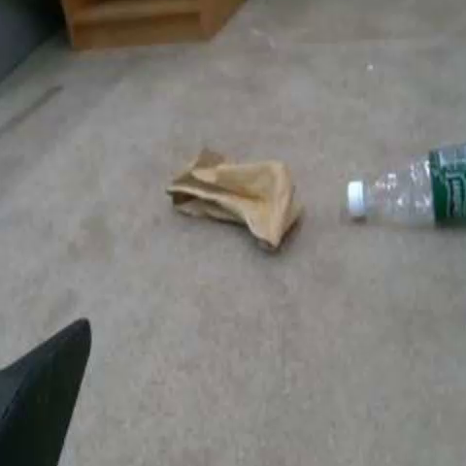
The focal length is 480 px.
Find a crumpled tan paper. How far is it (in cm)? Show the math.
Position in the image: (236, 196)
Endpoints: (184, 169), (300, 215)
Span in the image = sqrt((300 - 184)^2 + (215 - 169)^2) = 125 px
Physical span: about 15.5 cm
Distance from the camera = focal length * physical span / span in the image = 480 * 15.5 / 125 = 59.5 cm
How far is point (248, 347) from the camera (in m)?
0.458
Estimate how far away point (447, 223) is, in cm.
53.9
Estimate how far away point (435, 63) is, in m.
0.855
